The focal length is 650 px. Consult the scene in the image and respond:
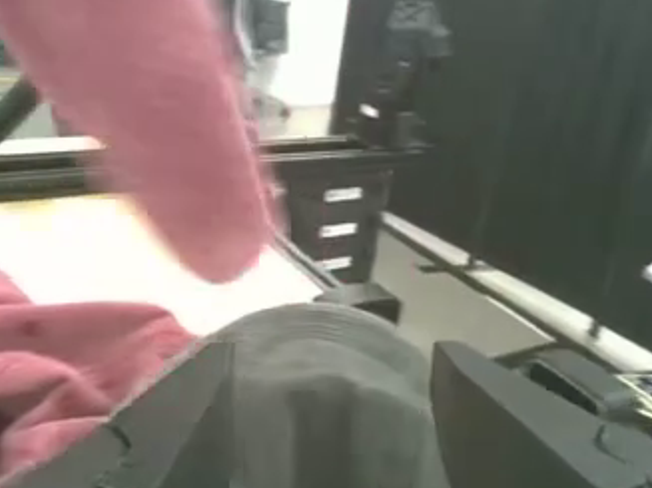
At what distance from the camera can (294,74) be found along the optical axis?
381.7 cm

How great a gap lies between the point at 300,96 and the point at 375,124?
3187mm

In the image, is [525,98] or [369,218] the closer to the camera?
[369,218]

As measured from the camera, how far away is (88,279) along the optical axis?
428 millimetres

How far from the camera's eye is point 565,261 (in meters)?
2.21

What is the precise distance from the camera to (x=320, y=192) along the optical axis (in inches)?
27.45

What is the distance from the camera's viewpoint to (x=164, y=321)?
0.28 metres

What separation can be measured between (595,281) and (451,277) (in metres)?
0.53

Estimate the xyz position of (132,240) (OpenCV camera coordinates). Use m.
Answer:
(-0.152, -0.003, 0.498)

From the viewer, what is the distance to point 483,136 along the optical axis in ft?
7.88

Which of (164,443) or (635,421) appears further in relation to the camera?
(635,421)

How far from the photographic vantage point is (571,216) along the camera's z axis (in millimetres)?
2149

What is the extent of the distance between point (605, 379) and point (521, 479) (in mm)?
242

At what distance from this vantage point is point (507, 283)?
2396 millimetres

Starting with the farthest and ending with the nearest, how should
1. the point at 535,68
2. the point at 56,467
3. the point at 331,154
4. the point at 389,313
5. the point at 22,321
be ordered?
the point at 535,68 → the point at 331,154 → the point at 389,313 → the point at 22,321 → the point at 56,467

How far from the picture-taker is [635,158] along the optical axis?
6.346ft

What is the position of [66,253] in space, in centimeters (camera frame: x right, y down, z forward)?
(-19.1, 0.7, 46.2)

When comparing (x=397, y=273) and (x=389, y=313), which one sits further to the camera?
(x=397, y=273)

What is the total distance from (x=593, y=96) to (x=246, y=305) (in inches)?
73.71

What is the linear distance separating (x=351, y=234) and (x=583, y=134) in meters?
1.56

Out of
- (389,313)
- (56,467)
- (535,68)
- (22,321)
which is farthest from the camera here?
(535,68)

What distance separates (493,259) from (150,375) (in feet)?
7.61

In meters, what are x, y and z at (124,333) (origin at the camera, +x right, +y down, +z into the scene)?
(-0.089, 0.040, 0.278)
